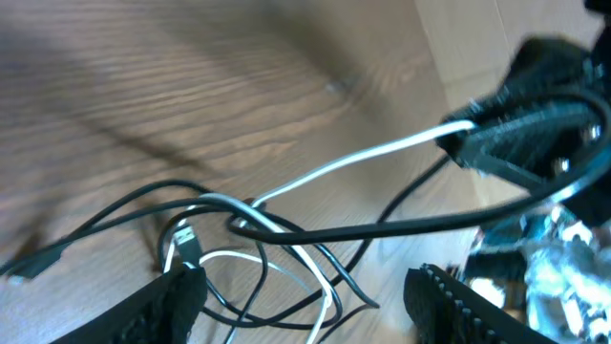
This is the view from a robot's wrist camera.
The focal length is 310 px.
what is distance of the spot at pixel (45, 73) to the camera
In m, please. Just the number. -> 0.200
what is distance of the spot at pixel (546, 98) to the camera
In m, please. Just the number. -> 0.140
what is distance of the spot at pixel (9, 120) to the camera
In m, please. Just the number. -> 0.183
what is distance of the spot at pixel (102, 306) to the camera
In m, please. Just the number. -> 0.200
